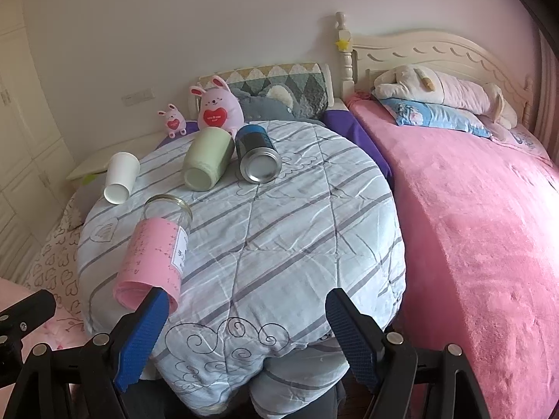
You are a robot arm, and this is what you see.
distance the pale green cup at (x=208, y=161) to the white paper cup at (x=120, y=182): 17.7 centimetres
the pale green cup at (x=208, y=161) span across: 7.3 centimetres
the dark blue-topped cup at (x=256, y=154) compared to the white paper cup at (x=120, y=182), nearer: the dark blue-topped cup
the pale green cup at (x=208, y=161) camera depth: 36.3 centimetres
